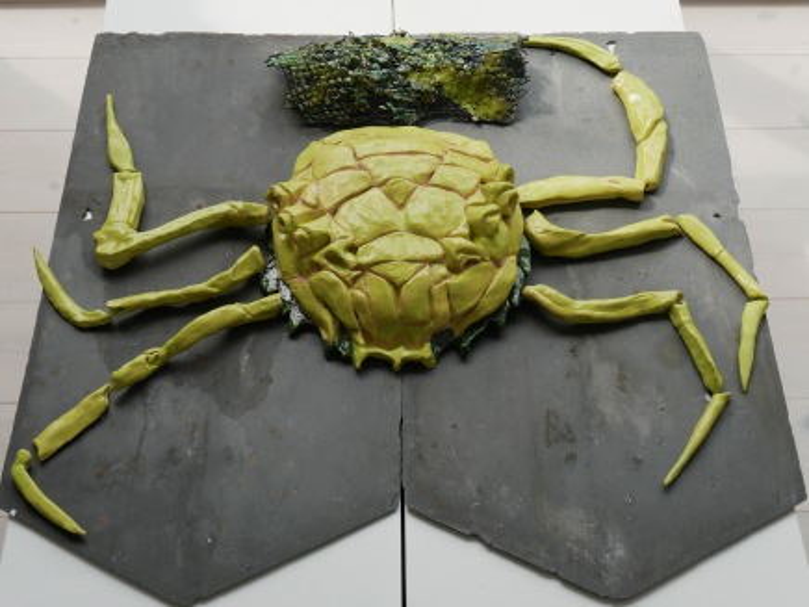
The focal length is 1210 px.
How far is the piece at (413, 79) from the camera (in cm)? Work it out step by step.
Edges: (266, 64), (525, 59)
Actual size ≈ 23.6 cm
Size in pixels = sqrt((525 - 266)^2 + (64 - 59)^2) = 259 px
Distance = focal length * actual size / size in pixels = 1210 * 23.6 / 259 = 110.3 cm
